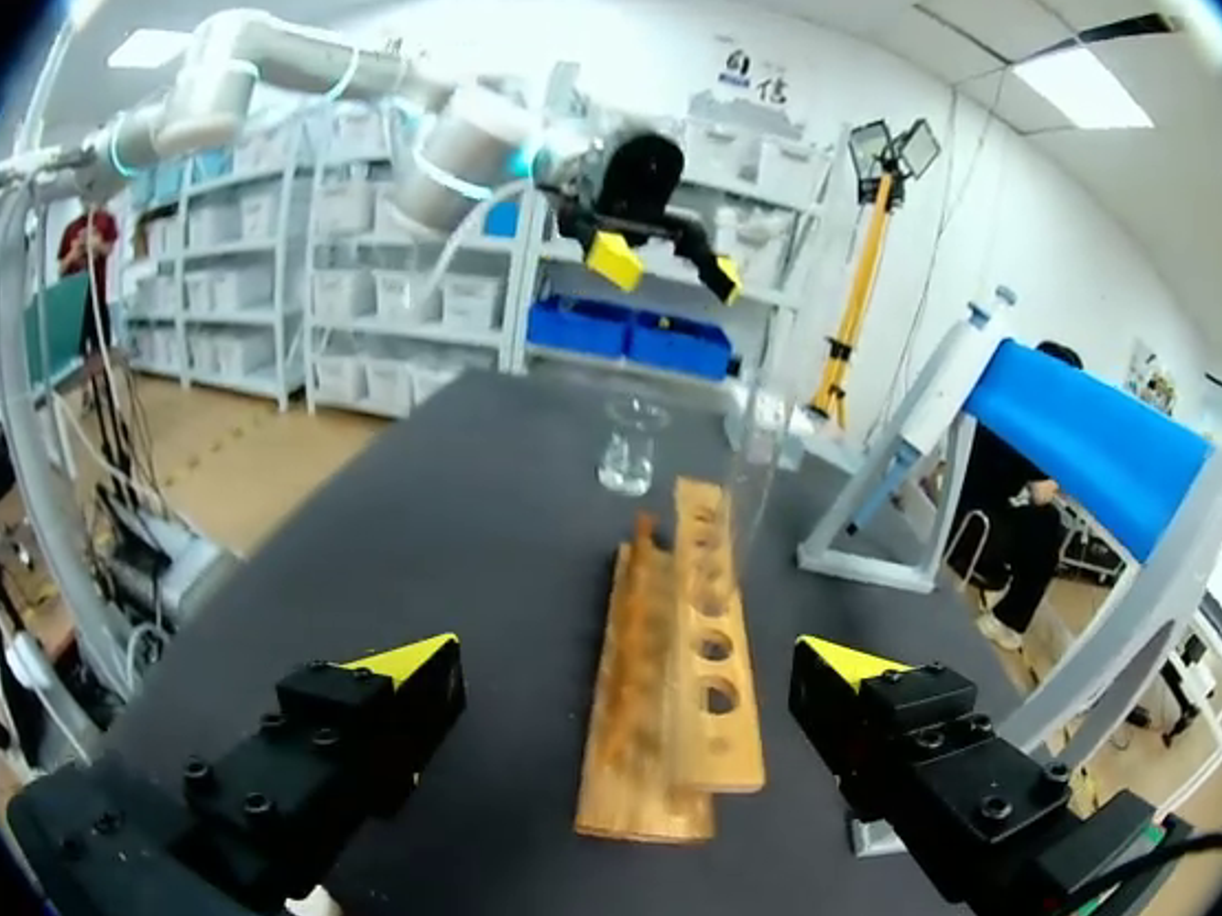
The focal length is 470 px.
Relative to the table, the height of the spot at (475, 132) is 35.3 cm.
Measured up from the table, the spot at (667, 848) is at 0.0 cm.
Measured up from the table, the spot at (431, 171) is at 31.1 cm.
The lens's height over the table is 24.5 cm.
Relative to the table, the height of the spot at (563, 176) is 30.8 cm.
